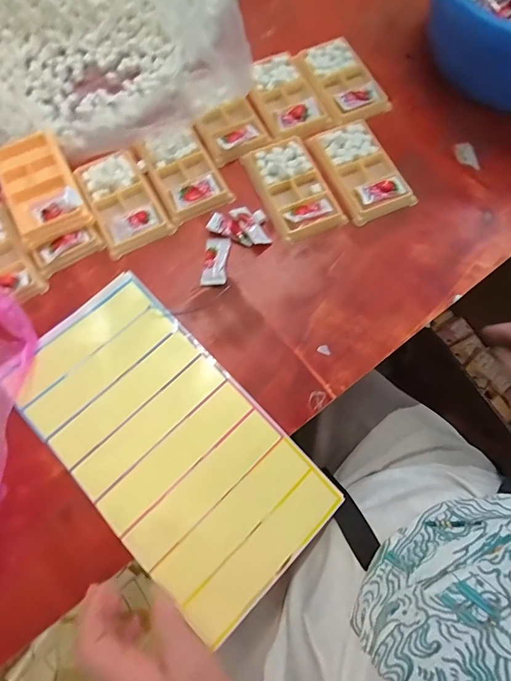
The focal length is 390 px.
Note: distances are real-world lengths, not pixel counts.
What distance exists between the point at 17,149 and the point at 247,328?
0.348 meters

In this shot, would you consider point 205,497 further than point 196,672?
Yes

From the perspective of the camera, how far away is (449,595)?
0.753ft

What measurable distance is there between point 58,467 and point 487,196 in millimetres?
565

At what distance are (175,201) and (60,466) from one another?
31.5 centimetres

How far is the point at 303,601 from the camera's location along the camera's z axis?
14.11 inches

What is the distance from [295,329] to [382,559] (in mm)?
223

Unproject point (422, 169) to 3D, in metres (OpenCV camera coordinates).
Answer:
(0.206, -0.212, 0.485)

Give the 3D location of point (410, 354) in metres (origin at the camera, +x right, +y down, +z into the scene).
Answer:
(0.315, 0.028, 0.792)

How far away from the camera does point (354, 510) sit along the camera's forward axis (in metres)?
0.375

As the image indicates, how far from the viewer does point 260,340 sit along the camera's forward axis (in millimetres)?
419

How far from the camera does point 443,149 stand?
0.496 m

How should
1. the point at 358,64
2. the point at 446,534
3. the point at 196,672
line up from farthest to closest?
the point at 358,64 → the point at 446,534 → the point at 196,672

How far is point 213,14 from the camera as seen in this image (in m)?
0.539

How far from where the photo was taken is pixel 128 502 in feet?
1.210

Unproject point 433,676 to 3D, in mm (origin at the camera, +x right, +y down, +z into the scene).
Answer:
(87, 164, 191)

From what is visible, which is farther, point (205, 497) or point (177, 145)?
point (177, 145)

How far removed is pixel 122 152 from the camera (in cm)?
49.2

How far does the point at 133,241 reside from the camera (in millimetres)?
452

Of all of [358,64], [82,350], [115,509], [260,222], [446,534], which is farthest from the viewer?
[358,64]

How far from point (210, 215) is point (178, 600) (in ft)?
1.293

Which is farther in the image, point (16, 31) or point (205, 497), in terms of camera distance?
point (16, 31)

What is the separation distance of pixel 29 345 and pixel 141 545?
22.9cm
